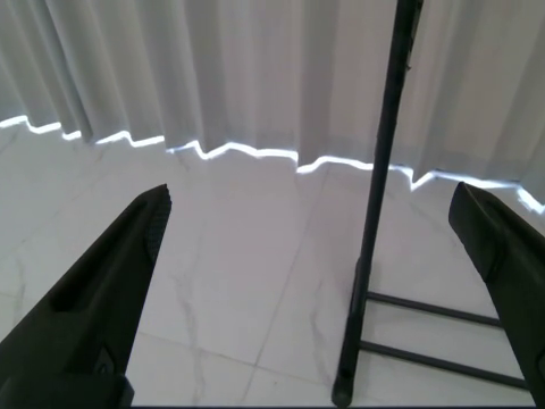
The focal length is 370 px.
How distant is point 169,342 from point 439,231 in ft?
2.732

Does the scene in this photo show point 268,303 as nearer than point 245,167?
Yes

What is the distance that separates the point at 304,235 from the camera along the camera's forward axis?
1.118 meters

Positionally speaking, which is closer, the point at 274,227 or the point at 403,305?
the point at 403,305

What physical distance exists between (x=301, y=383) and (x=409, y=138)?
2.871 feet

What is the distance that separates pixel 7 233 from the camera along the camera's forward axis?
3.802 feet

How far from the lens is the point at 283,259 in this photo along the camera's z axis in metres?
1.044

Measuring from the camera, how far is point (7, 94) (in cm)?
163.0

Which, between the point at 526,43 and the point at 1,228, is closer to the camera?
the point at 526,43

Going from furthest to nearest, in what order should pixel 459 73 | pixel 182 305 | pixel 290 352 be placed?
pixel 459 73 > pixel 182 305 > pixel 290 352

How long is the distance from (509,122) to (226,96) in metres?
0.962

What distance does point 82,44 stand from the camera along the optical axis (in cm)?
135.7

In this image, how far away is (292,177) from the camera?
53.03 inches

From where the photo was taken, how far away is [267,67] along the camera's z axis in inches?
50.10

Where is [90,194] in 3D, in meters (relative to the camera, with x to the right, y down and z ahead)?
(-0.623, -0.033, 1.285)

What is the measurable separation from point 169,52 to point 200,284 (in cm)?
82.4

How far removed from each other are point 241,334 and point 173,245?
0.361 m

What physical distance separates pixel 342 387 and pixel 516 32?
3.414ft

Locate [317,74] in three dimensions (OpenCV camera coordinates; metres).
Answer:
(0.151, -0.432, 1.227)

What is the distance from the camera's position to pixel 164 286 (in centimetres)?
98.2

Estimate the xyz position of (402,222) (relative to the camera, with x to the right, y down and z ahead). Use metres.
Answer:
(0.413, 0.056, 1.164)

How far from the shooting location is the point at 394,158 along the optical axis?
51.56 inches

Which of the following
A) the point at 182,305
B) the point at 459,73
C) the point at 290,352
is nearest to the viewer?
the point at 290,352
